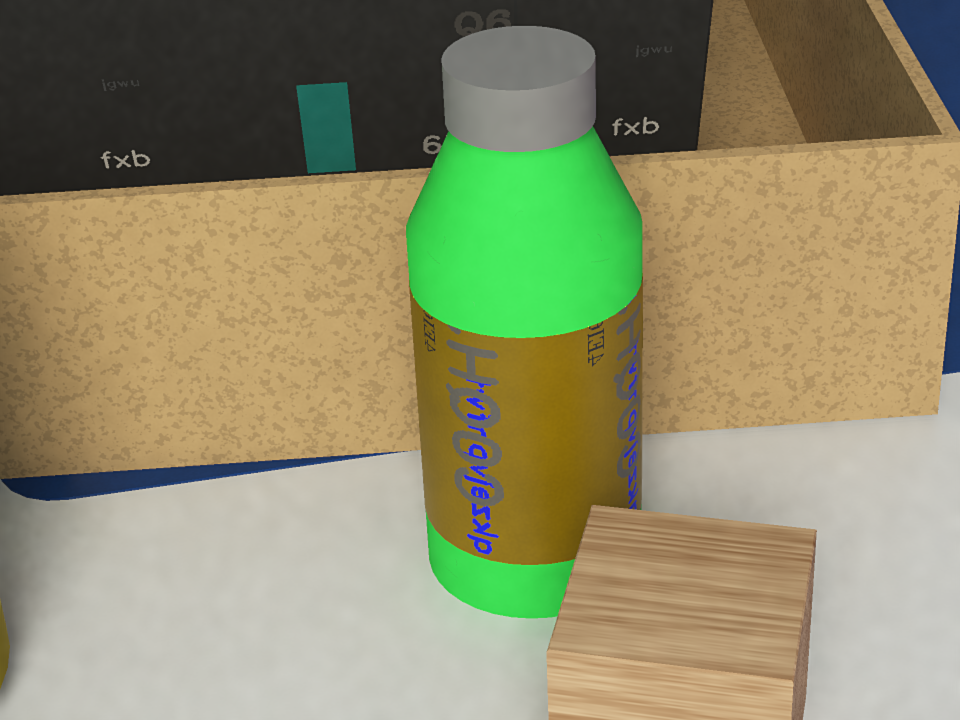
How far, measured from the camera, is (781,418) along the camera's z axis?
48.8cm

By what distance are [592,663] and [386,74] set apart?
0.747 feet

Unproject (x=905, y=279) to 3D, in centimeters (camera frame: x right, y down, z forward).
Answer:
(10.0, -1.9, 46.8)

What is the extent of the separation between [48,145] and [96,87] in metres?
0.03

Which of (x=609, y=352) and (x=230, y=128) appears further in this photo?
(x=230, y=128)

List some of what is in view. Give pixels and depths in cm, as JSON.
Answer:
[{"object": "bottle", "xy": [523, 322], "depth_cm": 39.1}]

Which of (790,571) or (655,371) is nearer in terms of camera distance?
(790,571)

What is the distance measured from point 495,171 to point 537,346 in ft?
0.12

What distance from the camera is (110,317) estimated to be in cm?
46.1

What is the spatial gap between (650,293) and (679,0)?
0.10m

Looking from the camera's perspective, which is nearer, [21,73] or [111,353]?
[111,353]

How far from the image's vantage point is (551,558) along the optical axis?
424 mm

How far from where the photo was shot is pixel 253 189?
1.459ft

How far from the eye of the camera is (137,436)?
1.572ft

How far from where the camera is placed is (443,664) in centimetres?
42.2

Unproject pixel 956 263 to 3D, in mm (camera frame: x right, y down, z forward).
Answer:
(132, -27, 550)

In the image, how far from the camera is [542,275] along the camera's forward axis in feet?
1.27

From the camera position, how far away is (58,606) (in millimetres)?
443
